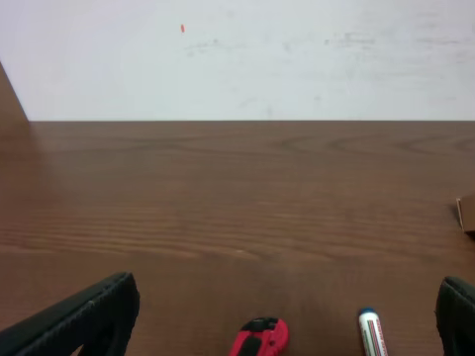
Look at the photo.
Homework: in the wrist camera image, how far above or below the gripper axis is the red utility knife? Use a full sentence.
Answer: In the eye-in-hand camera, the up/down gap between the gripper's aim and the red utility knife is 14.3 cm down.
Which way should I jog the tool to line it up with the red utility knife, left or right? Use a full sentence.
Answer: Horizontally, the red utility knife is offset from the gripper to the left.
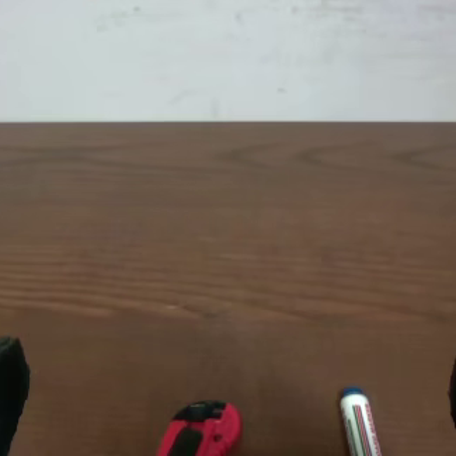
Homework: in the wrist camera image, how far above or below the gripper axis is the red utility knife? Use a full sentence.
Answer: In the eye-in-hand camera, the up/down gap between the gripper's aim and the red utility knife is 14.2 cm down.
Which way should I jog the tool to line it up with the red utility knife, left or right? Use a full sentence.
Answer: Horizontally, the red utility knife is offset from the gripper to the left.
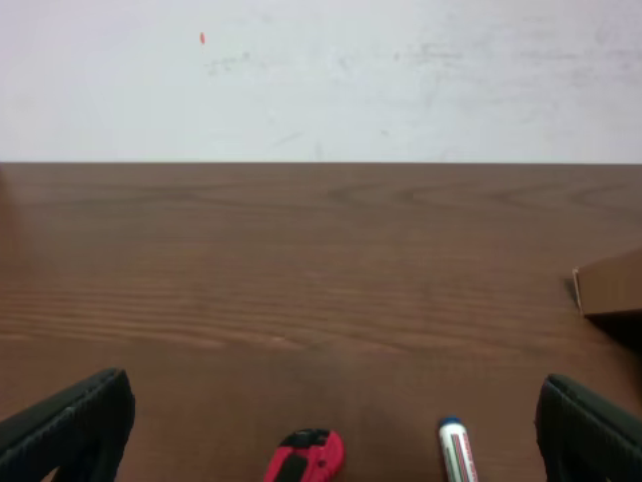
Homework: in the wrist camera image, how far above or below the gripper axis is the red utility knife? Use a full sentence.
Answer: In the eye-in-hand camera, the up/down gap between the gripper's aim and the red utility knife is 14.3 cm down.
Which way should I jog the tool to line it up with the red utility knife, left or right? Use a full sentence.
Answer: Horizontally, the red utility knife is offset from the gripper to the left.
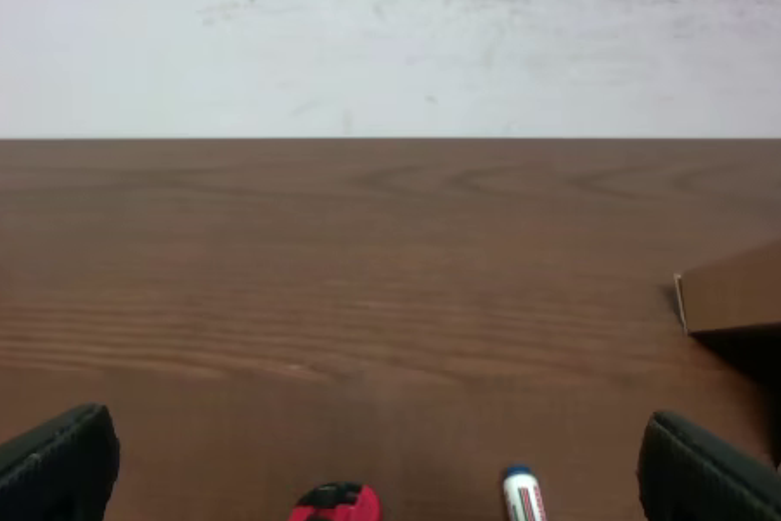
Homework: in the wrist camera image, how far above or below the gripper axis is the red utility knife? Use a full sentence.
Answer: In the eye-in-hand camera, the up/down gap between the gripper's aim and the red utility knife is 14.3 cm down.
Which way should I jog the tool to line it up with the red utility knife, left or right? Use a full sentence.
Answer: Horizontally, the red utility knife is offset from the gripper to the left.
